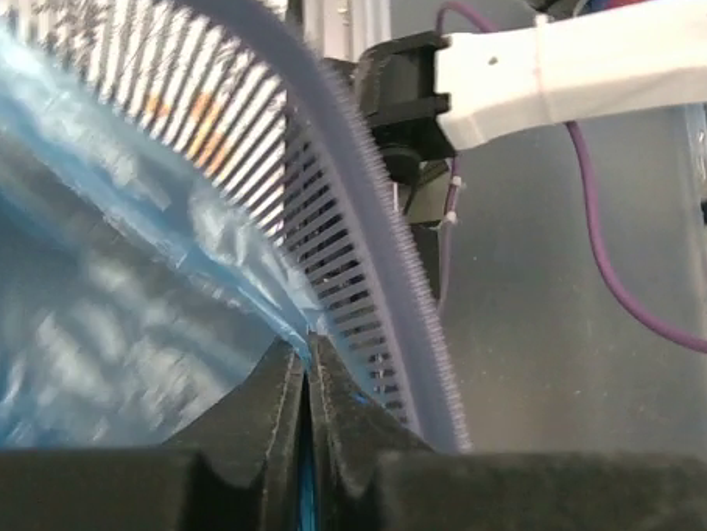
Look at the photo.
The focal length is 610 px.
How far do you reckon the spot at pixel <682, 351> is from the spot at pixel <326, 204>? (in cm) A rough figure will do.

Looks like 61 cm.

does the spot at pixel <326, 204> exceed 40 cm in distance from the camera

No

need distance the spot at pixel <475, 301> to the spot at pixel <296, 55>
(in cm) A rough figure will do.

Roughly 41 cm in a straight line.

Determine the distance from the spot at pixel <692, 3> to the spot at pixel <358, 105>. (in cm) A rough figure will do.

Straight line: 21 cm.

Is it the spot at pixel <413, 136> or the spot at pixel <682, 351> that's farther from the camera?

The spot at pixel <682, 351>.

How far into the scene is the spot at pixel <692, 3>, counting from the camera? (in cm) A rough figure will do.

That's 35 cm.

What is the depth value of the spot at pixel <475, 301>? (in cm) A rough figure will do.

Approximately 57 cm.

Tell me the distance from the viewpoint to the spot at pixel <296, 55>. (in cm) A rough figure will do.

About 20 cm from the camera.

